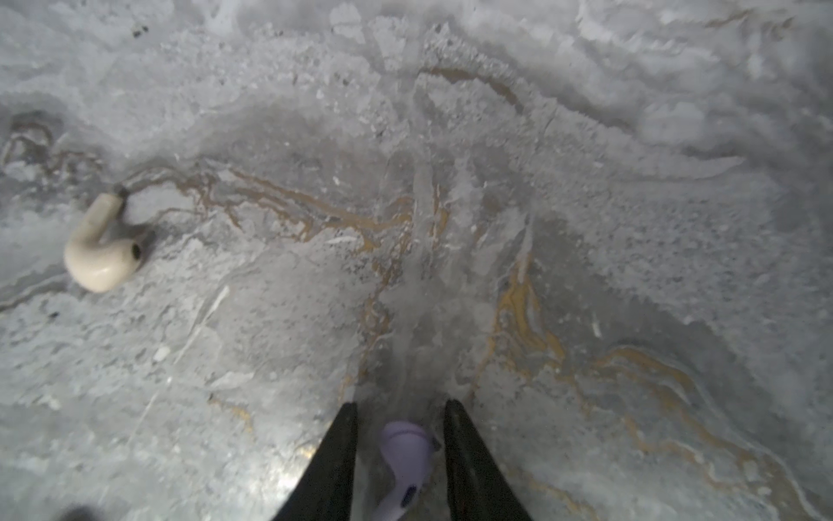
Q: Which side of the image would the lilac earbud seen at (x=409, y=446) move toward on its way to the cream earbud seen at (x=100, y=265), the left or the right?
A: left
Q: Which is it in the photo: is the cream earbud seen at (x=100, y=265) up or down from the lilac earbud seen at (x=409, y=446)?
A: up
